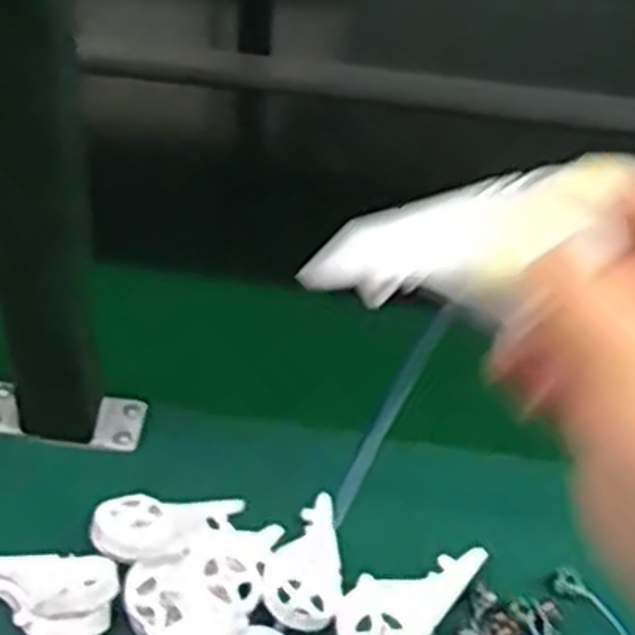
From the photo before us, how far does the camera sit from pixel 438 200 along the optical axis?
1.070 ft

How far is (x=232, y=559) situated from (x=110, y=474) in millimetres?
112

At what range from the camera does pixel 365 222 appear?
316mm

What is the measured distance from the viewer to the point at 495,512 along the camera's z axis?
0.628 m

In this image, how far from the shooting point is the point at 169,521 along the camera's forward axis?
551 mm

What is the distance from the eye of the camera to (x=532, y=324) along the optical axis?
32.8 cm

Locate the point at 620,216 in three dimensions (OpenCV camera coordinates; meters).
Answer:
(0.096, -0.032, 0.339)

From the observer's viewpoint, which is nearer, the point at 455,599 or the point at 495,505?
the point at 455,599

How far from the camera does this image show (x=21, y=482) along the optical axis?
596mm

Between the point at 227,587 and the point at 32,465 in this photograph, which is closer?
the point at 227,587

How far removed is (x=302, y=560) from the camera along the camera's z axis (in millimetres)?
567

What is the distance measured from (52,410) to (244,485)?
0.413 feet

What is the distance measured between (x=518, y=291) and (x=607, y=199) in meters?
0.045

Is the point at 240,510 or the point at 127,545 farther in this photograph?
the point at 240,510

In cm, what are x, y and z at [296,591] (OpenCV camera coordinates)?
(-1.1, 15.0, 55.4)

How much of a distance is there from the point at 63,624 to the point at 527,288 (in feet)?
1.010

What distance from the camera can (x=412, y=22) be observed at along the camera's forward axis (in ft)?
4.799

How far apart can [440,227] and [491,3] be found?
47.03 inches

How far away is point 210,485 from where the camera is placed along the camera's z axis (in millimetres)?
608

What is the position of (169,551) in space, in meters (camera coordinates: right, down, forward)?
(-0.078, 0.124, 0.535)

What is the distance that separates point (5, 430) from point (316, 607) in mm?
223
